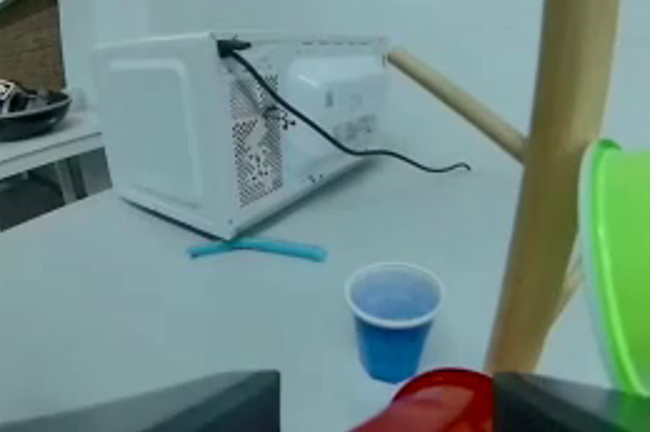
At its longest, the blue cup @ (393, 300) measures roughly 87 mm.
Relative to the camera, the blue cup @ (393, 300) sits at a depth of 294 mm.
